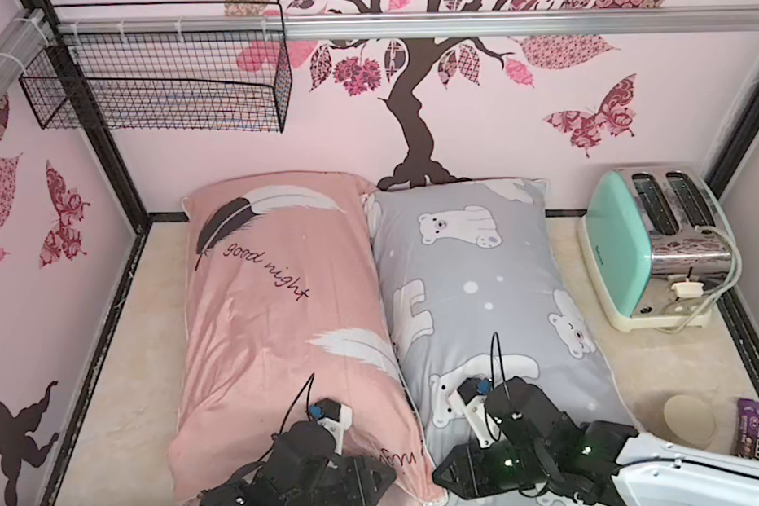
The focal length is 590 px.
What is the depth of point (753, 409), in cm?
93.7
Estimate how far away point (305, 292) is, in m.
0.915
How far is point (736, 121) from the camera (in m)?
1.115
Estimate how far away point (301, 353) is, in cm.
85.3
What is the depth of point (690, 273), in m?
0.946
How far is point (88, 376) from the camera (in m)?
1.060
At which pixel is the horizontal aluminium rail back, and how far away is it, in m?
(182, 24), 0.927 m
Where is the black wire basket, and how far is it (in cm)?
(203, 70), 98.0 cm
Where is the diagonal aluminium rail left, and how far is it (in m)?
(24, 41), 0.846 m
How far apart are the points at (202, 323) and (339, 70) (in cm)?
49.4
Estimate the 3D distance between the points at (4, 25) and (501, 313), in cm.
84.2
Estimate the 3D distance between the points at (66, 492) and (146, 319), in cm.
31.3
